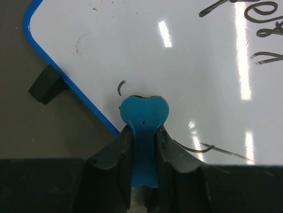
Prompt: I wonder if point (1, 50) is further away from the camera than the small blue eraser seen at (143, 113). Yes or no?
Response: yes

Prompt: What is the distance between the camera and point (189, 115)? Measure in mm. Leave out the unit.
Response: 147

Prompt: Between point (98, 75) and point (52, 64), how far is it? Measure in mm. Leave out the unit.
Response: 44

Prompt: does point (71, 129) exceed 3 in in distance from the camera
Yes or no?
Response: yes

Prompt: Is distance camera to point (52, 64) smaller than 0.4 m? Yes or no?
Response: yes

